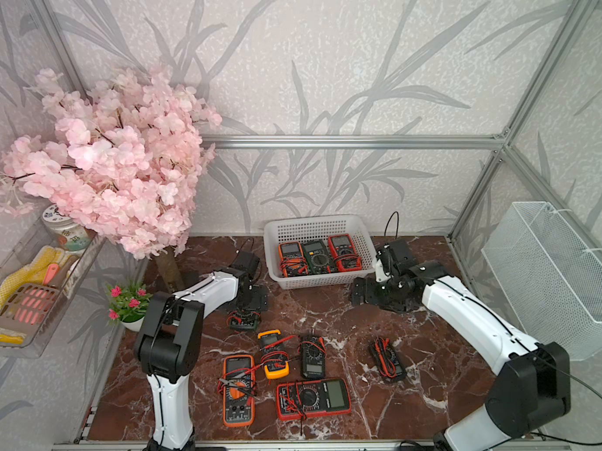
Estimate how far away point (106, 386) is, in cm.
87.4
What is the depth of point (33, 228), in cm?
71.8
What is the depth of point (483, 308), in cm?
52.7
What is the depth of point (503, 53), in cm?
80.6
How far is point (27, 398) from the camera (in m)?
0.71
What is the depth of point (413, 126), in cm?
95.6
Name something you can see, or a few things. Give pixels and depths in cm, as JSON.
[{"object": "patterned round tin", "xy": [72, 235], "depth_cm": 72.3}, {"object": "small yellow multimeter", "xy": [277, 366], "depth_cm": 86.0}, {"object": "pink brown grid tray", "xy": [29, 306], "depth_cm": 61.6}, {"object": "large red multimeter", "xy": [295, 400], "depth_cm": 81.1}, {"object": "pink cherry blossom tree", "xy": [127, 158], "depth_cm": 53.8}]
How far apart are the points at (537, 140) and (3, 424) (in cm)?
143.3
